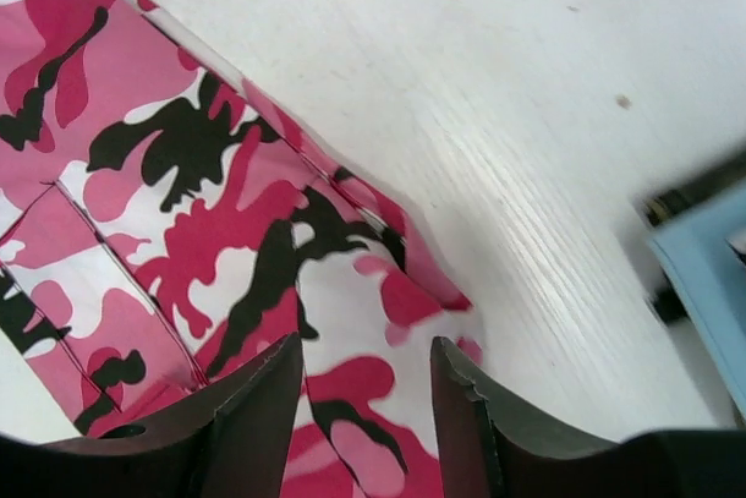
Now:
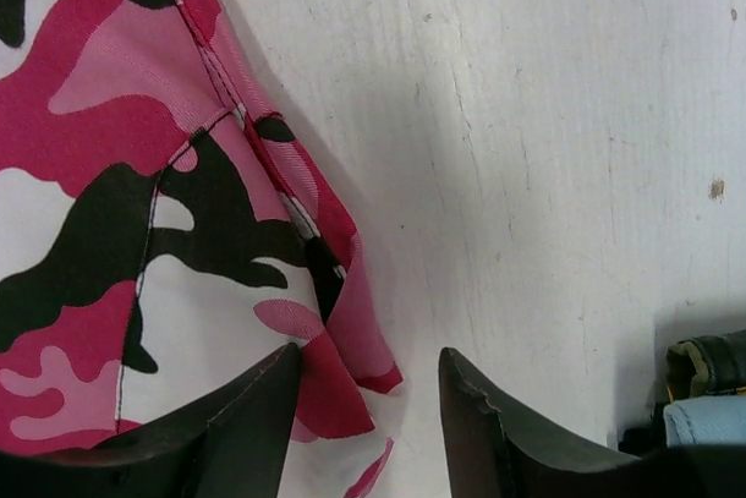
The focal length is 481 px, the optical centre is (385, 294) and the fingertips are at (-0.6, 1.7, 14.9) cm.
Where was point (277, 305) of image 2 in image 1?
[365, 260]
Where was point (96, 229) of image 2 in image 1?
[269, 263]
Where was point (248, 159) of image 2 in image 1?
[334, 193]
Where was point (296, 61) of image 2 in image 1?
[345, 141]
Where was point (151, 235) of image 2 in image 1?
[296, 254]
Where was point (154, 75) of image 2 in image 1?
[280, 169]
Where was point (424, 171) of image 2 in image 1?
[436, 169]
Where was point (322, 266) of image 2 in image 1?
[393, 243]
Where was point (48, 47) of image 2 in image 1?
[233, 177]
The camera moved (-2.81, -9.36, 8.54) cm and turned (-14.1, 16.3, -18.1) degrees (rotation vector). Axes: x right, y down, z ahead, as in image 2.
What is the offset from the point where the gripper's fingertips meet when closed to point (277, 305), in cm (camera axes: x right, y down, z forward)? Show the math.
Same point in image 1: (365, 260)
Lens distortion: small
Corrected for the turn = (365, 260) rotated by (14.1, -16.3, 18.1) degrees = (252, 104)
Parallax in y = 104 − 305 = -201 px
Pixels from centre = 104 − 294 = -190 px
Depth = (focal length × move down − pixels from centre × move ahead) ÷ parallax = (481 × (-9.36) − (-190) × 8.54) ÷ (-201) = (-4502.16 − (-1622.6)) ÷ (-201) = -2879.56 ÷ (-201) = 14.3 cm
Right of the camera = (x − centre x) × depth ÷ focal length = (277 − 385) × 14.3 ÷ 481 = -3.2 cm
Down from the camera = (y − centre y) × depth ÷ focal length = (305 − 294) × 14.3 ÷ 481 = 0.3 cm
Offset = (right, down, depth) − fingertips = (-3.2, 0.3, 14.3) − (-0.6, 1.7, 14.9) = (-2.6, -1.4, -0.6) cm
Is that point where the fingertips would close? maybe
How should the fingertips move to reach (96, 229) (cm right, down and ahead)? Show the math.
Same point in image 1: (269, 263)
Lens distortion: small
Corrected for the turn = (269, 263) rotated by (14.1, -16.3, 18.1) degrees = (138, 63)
Parallax in y = 63 − 229 = -166 px
Pixels from centre = 63 − 294 = -231 px
Depth = (focal length × move down − pixels from centre × move ahead) ÷ parallax = (481 × (-9.36) − (-231) × 8.54) ÷ (-166) = (-4502.16 − (-1972.74)) ÷ (-166) = -2529.42 ÷ (-166) = 15.2 cm
Right of the camera ≈ -9.3 cm
Down from the camera ≈ -2.1 cm
Offset = (right, down, depth) − fingertips = (-9.3, -2.1, 15.2) − (-0.6, 1.7, 14.9) = (-8.7, -3.8, 0.3) cm
Is that point where the fingertips would close? no
